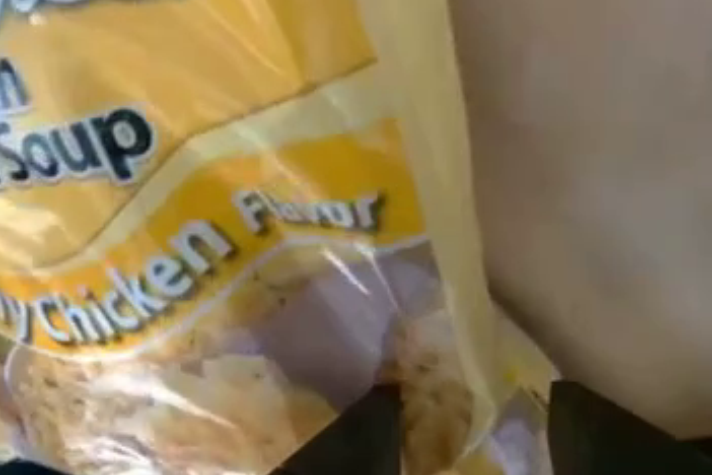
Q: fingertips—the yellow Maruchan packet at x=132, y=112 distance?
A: About 2.7 inches
